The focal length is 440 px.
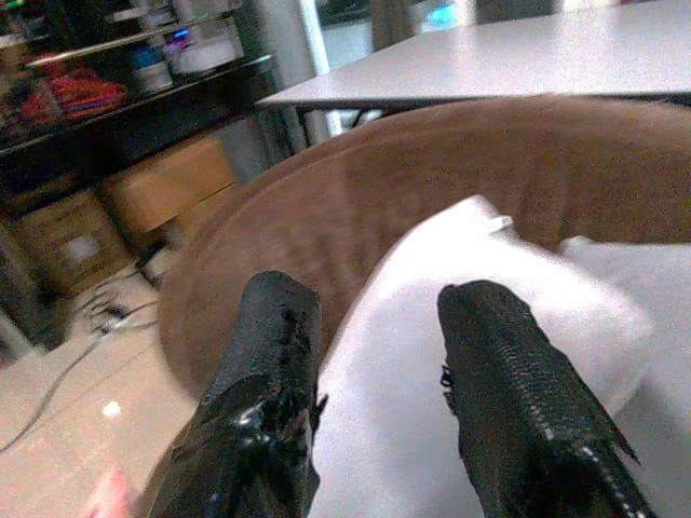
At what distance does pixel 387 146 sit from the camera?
1.947 feet

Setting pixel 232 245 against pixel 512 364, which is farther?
pixel 232 245

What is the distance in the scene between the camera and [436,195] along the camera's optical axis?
545 millimetres

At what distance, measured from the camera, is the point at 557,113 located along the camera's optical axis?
494 millimetres

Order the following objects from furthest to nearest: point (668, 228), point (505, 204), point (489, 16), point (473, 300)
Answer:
point (489, 16)
point (505, 204)
point (668, 228)
point (473, 300)

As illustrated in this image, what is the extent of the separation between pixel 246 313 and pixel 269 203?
0.561 metres

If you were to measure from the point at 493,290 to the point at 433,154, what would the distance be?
480 millimetres

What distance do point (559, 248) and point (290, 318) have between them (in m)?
0.468

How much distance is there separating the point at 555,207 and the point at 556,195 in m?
0.013

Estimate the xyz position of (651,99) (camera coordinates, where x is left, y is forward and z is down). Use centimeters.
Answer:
(-34.3, 49.6, -17.3)

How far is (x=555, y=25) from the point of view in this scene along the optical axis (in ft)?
3.042

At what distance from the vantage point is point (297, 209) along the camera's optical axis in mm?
616

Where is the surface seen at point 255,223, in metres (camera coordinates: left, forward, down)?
(0.126, 0.616, -0.042)

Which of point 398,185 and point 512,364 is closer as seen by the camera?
point 512,364

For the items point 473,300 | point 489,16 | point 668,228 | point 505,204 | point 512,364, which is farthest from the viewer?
point 489,16

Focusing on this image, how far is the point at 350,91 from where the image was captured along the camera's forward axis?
85.2 centimetres

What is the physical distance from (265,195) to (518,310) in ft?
1.872

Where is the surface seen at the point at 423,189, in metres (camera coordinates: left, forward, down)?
(-0.098, 0.555, -0.081)

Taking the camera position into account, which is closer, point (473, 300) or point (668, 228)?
point (473, 300)

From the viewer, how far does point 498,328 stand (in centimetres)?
7.5

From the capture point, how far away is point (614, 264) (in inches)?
12.34

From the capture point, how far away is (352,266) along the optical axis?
1.998ft

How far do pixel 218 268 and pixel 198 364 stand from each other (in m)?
0.132
